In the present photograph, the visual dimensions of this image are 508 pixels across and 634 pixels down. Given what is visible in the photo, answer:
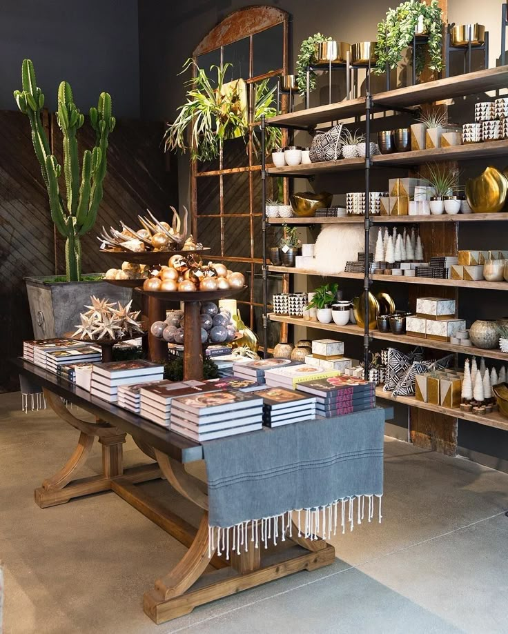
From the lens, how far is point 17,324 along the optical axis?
21.4 feet

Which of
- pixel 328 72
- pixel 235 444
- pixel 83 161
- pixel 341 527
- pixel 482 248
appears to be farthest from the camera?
pixel 83 161

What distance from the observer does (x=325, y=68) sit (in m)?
4.93

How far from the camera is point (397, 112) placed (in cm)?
475

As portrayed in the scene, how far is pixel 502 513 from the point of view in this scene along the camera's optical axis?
3615mm

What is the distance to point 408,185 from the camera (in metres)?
4.36

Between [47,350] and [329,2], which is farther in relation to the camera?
[329,2]

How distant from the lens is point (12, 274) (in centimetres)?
650

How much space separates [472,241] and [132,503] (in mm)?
2478

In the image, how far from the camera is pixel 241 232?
6.27 m

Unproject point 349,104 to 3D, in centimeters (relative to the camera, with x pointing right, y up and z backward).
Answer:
(59, 132, -447)

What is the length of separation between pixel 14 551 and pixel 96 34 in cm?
573

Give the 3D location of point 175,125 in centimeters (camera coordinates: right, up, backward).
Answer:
(-69, 169, -635)

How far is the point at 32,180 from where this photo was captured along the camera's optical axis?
651cm

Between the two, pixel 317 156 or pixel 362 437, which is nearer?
pixel 362 437

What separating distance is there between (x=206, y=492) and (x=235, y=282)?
0.84 meters

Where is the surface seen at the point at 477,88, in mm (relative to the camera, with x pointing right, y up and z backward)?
(1264, 1294, -4074)

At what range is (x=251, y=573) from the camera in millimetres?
2832

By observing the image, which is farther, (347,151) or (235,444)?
(347,151)

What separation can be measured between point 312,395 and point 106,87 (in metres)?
5.76

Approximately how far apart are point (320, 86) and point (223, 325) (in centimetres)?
286

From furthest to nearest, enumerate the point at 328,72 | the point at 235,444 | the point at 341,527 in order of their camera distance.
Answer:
the point at 328,72 > the point at 341,527 > the point at 235,444

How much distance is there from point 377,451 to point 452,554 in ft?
2.59
